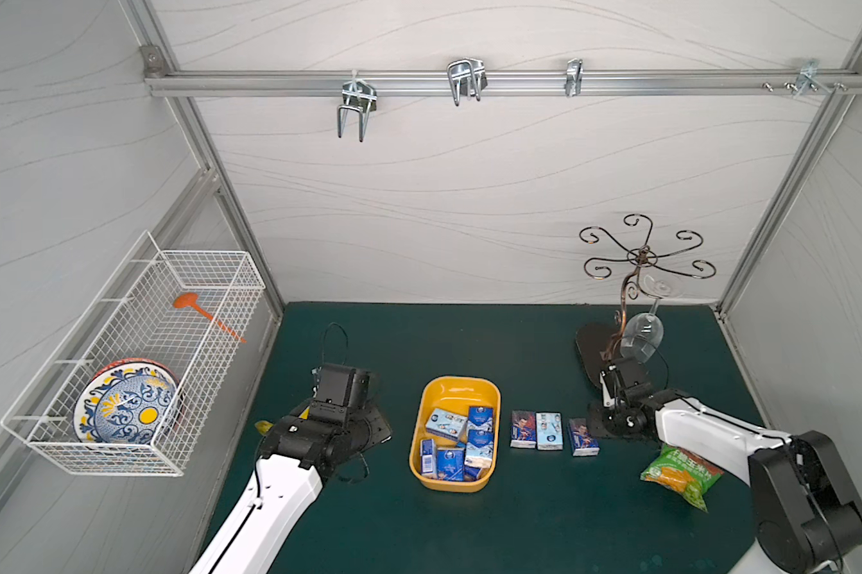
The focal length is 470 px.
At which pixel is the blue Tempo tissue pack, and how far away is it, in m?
(449, 462), 0.900 m
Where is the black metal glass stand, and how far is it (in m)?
(598, 347), 1.115 m
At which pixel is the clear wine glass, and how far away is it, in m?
(642, 338), 0.907 m
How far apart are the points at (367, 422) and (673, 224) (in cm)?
82.1
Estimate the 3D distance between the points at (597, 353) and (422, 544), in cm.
57.9
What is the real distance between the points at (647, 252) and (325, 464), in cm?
67.5
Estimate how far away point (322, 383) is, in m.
0.598
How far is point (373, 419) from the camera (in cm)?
71.4
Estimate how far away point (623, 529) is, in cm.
87.0
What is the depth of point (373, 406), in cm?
71.5
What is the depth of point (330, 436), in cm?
53.7
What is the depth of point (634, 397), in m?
0.754
